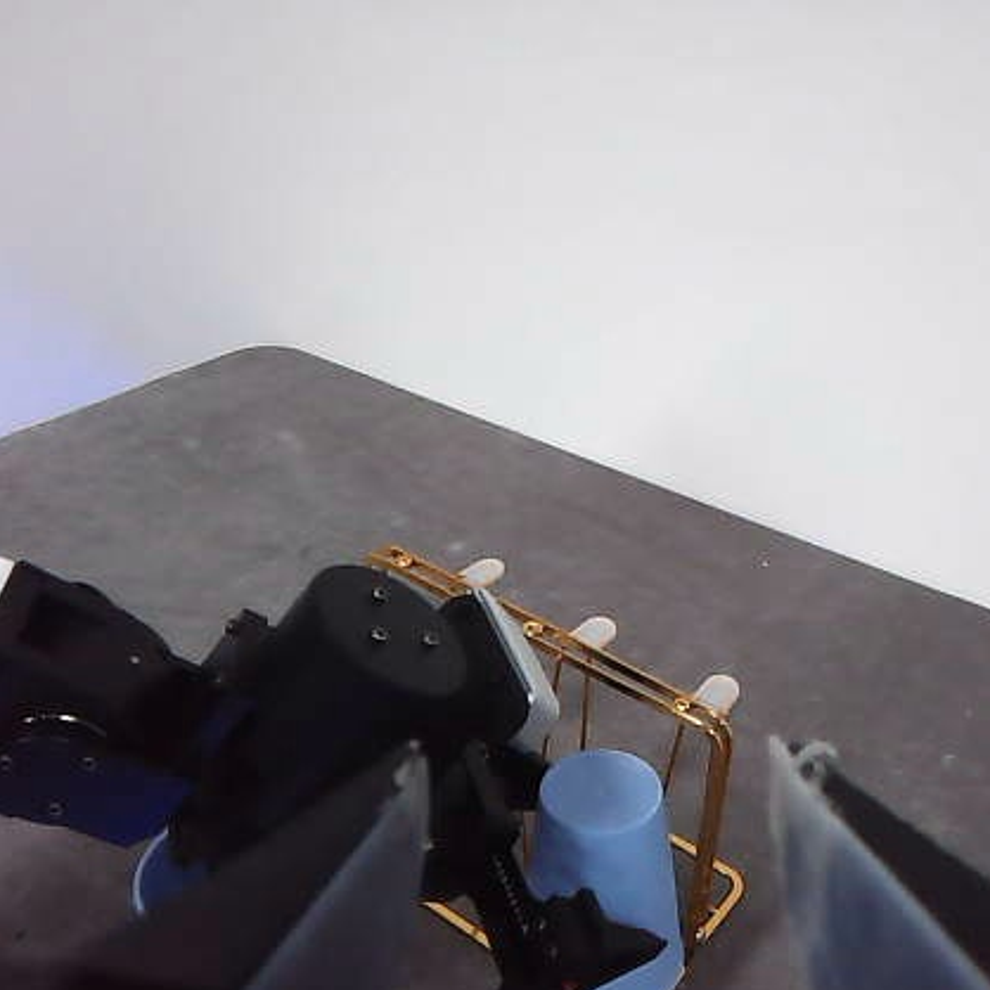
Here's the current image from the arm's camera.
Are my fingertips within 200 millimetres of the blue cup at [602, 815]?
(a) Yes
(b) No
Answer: b
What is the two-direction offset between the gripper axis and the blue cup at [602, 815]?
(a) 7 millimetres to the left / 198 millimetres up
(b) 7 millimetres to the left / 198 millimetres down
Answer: b
